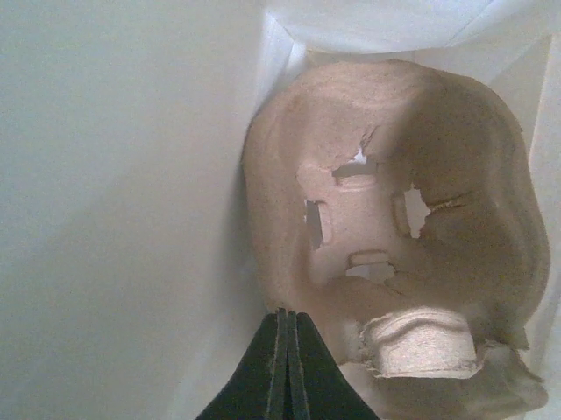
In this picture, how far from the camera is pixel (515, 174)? From the viewpoint of this photo, pixel (515, 174) is 13.7 cm away.
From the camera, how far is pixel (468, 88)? From the viewpoint of this photo, pixel (468, 88) is 14.8 cm away.
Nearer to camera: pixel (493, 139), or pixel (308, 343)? From the camera's viewpoint, the closer of pixel (493, 139) and pixel (308, 343) is pixel (308, 343).
